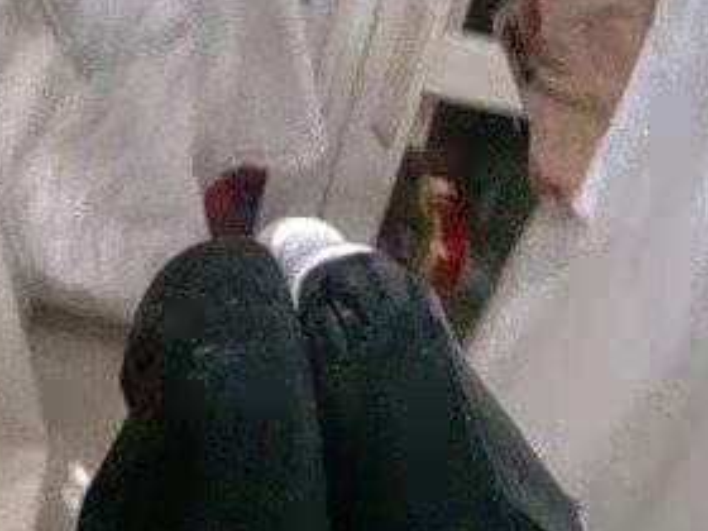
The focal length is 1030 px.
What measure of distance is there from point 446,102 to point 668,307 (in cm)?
45.4

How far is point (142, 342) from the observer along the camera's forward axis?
0.078 meters

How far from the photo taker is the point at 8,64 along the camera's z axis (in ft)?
1.484

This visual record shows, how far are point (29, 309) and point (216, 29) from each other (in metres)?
0.181

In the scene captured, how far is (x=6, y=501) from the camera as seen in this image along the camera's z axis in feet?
1.868

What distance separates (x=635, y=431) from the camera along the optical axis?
644 mm

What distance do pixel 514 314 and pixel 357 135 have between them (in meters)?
0.433

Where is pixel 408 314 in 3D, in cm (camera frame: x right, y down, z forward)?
(0.4, 0.4, 8.0)

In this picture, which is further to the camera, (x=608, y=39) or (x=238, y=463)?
(x=608, y=39)

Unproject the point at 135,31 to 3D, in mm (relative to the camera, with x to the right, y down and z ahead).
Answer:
(-110, -118, 507)

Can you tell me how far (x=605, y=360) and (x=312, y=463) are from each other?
59.4cm

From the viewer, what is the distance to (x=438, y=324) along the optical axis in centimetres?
8.1

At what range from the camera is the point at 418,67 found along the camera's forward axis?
1.003 meters

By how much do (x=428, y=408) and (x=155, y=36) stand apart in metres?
0.477

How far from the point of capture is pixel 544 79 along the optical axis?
604mm

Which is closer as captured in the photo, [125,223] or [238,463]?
[238,463]

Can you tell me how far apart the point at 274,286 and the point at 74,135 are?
0.448m

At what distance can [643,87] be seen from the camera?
0.575 metres

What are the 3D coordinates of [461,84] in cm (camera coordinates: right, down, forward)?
(10.2, -17.5, 100.4)

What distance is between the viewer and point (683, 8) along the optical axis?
1.819ft
